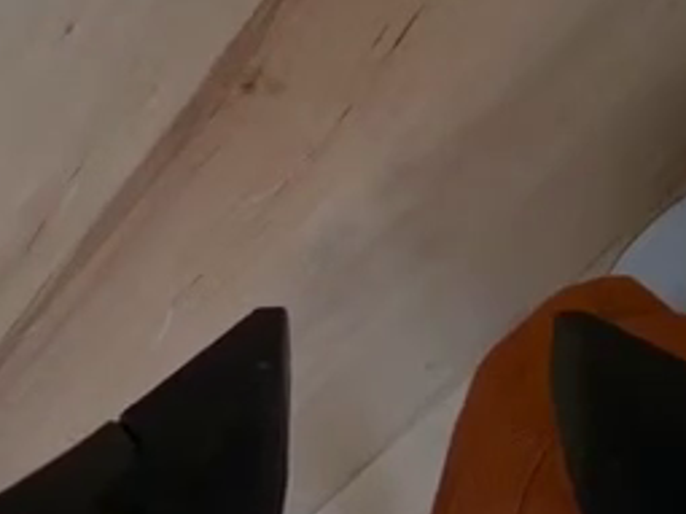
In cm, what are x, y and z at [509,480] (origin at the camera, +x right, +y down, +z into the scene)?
(3.2, 4.3, 17.1)

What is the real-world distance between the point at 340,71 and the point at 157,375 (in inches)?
4.09

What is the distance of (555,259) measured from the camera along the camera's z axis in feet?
0.844

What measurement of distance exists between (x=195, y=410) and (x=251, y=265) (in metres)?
0.148

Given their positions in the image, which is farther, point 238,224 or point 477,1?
point 238,224

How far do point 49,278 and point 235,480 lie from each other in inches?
5.81

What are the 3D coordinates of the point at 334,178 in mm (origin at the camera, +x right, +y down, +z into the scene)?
(-2, -19, 213)

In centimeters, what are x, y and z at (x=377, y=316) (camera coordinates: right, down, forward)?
(1.0, 1.7, 25.3)

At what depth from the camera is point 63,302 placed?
0.709ft

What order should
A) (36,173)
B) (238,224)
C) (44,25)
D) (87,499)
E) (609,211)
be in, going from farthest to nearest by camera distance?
(609,211) → (238,224) → (36,173) → (44,25) → (87,499)

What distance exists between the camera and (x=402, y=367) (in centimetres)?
27.3

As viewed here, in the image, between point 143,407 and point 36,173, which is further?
point 36,173

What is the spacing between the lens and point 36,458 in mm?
254

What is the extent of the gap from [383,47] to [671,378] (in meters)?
0.123

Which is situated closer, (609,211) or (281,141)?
(281,141)

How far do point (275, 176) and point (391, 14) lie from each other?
0.156 feet

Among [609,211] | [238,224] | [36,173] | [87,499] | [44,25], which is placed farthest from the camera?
[609,211]

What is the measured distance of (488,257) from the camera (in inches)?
9.76

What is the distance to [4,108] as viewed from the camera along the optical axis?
0.176 m

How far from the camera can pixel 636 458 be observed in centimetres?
8.4

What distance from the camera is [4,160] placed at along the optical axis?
184 mm

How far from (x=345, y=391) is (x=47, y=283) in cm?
10.2

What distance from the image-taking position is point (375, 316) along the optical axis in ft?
0.827
